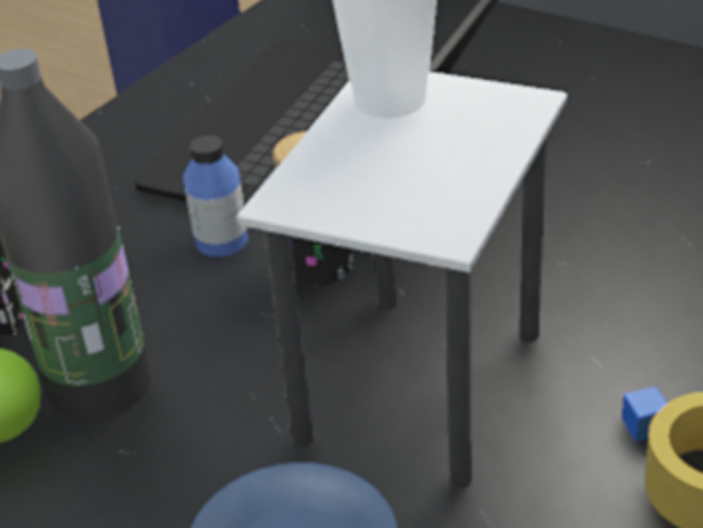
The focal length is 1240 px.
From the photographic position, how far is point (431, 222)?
822 mm

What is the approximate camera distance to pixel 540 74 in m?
1.435

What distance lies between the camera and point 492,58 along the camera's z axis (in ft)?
4.829

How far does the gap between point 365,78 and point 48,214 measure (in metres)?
0.251

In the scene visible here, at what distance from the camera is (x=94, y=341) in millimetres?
978

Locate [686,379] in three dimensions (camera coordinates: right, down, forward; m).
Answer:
(0.276, 0.095, 1.018)

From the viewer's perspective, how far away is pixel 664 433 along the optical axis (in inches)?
35.67

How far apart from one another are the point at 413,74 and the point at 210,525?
36.3 centimetres

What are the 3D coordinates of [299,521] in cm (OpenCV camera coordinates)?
(-3.9, 19.1, 91.9)

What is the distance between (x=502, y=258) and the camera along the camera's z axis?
3.820ft

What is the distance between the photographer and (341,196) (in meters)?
0.853

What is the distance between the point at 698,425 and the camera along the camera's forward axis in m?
0.939

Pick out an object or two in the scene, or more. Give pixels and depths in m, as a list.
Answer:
- cube (642, 411): 0.953 m

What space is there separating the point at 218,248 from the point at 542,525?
0.442 meters
